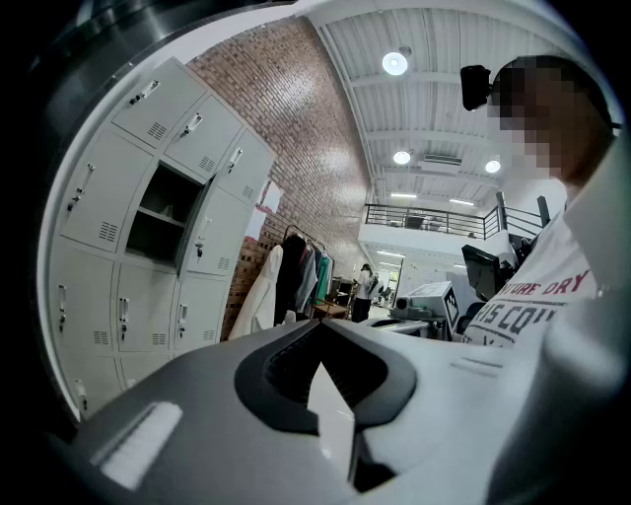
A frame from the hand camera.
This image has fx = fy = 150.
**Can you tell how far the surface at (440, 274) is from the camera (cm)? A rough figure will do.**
About 323 cm.

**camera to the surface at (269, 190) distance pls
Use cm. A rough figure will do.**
It's 152 cm away.

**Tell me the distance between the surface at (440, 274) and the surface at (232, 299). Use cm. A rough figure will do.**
I get 451 cm.

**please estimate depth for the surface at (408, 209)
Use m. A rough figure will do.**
Roughly 4.89 m.

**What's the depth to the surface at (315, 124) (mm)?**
It's roughly 1960 mm from the lens.

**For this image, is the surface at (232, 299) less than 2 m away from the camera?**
yes

